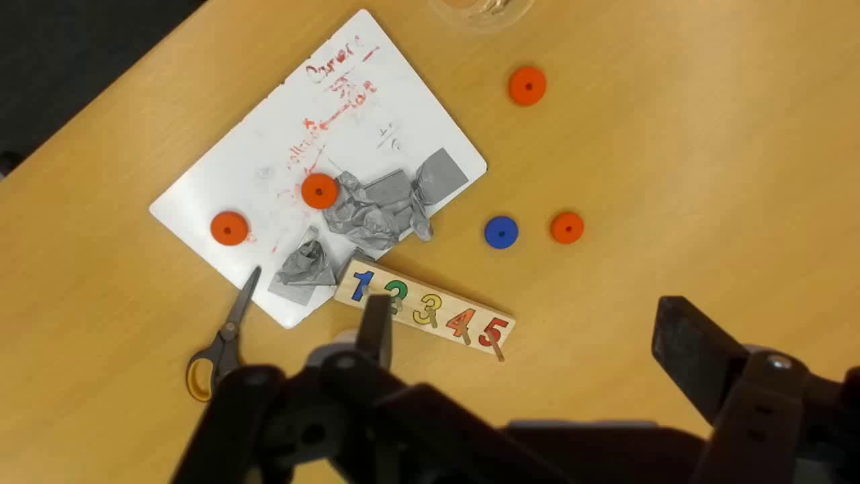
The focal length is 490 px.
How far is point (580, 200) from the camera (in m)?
0.554
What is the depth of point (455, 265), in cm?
57.5
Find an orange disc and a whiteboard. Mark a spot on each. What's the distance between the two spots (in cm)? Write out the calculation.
Orange disc: pixel (318, 190), depth ≈ 52.1 cm
Whiteboard: pixel (222, 174), depth ≈ 50.9 cm
Offset across the image ≈ 9.8 cm
Depth offset = 52.1 - 50.9 = 1.2 cm
Straight-line distance = √(offset across the image² + depth offset²) = √(9.8² + 1.2²) = 9.9 cm
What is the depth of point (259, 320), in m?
0.584
